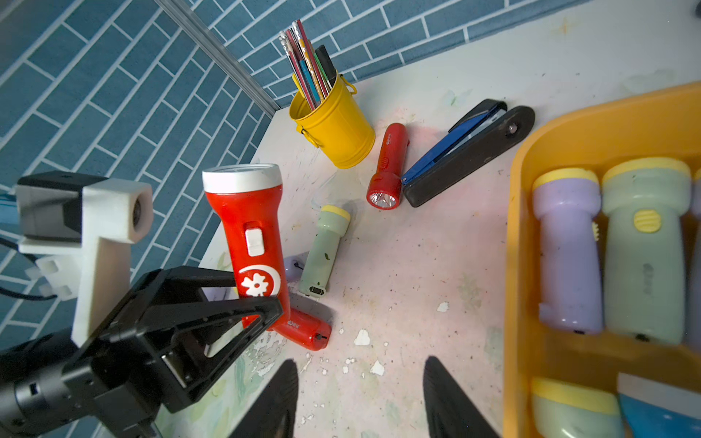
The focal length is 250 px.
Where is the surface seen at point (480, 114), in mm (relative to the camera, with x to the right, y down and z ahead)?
(157, -130, 306)

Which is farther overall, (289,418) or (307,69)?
(307,69)

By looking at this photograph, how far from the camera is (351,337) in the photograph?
0.30 meters

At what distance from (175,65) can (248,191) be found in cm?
65.1

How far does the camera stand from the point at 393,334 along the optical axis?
279 mm

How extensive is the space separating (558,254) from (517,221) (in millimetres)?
44

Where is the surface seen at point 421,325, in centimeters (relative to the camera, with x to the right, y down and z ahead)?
(7.4, 10.0, 26.7)

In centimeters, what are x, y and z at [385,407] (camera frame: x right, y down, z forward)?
(3.2, 17.3, 25.2)

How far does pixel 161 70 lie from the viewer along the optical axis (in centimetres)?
56.7

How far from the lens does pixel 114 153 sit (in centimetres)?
51.7

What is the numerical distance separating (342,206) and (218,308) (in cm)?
27.6

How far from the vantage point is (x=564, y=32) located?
0.33m

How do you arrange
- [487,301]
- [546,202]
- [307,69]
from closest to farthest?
[546,202] < [487,301] < [307,69]

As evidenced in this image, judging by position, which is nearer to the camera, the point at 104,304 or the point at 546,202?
the point at 104,304

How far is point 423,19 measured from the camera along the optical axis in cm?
43.9

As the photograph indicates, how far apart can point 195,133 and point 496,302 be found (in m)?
0.73

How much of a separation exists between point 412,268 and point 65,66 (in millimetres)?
710

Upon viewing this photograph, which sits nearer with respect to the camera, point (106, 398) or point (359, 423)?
point (106, 398)

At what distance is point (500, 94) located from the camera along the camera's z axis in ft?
1.12

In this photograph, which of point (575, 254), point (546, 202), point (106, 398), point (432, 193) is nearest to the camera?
point (106, 398)

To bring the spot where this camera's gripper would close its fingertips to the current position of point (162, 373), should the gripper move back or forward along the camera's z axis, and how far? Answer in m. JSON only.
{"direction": "forward", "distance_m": 0.051}

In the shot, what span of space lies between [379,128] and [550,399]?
403mm

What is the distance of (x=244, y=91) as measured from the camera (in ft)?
2.33

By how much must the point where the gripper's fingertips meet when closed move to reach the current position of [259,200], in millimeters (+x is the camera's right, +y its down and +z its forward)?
(-63, -67, 69)

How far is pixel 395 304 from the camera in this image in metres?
0.29

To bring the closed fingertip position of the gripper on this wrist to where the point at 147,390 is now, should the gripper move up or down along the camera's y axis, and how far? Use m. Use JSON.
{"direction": "down", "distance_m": 0.040}

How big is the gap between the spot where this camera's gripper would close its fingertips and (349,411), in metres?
0.22
